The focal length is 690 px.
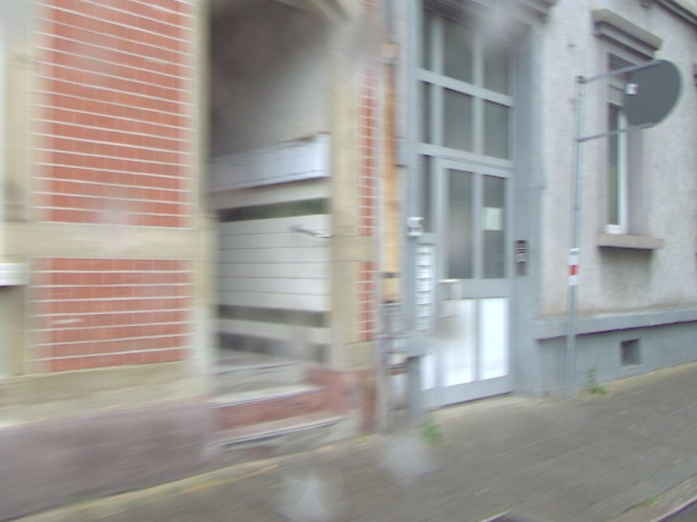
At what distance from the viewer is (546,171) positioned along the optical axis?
23.9 ft

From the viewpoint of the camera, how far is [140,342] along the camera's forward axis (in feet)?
13.0

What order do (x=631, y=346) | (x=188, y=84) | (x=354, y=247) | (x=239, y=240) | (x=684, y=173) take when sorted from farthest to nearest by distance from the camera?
(x=684, y=173) > (x=631, y=346) > (x=239, y=240) > (x=354, y=247) > (x=188, y=84)

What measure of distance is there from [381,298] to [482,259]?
2152 mm

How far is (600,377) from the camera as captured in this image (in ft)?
26.3

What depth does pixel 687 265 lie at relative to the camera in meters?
10.00

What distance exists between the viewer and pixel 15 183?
139 inches

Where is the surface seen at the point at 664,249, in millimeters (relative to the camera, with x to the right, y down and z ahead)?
(4089, -136, 9458)

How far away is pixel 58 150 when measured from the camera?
3618 mm

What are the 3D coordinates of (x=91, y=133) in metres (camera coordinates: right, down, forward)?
(-1.45, -0.69, 3.77)

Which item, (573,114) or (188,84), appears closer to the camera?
(188,84)

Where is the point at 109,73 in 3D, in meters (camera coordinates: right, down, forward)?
(-1.37, -1.04, 3.86)

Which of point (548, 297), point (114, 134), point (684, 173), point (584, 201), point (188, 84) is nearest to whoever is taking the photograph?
point (114, 134)

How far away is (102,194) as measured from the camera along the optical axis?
381 centimetres

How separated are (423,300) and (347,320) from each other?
1.17 m

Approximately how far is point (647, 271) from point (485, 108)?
3.20m

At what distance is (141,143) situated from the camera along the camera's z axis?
157 inches

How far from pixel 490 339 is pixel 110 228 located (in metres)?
4.22

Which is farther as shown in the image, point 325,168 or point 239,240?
point 239,240

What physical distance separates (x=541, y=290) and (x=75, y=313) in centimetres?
495

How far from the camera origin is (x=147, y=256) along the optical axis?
13.2 ft

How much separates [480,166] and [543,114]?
0.98m

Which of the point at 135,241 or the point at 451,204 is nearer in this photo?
the point at 135,241
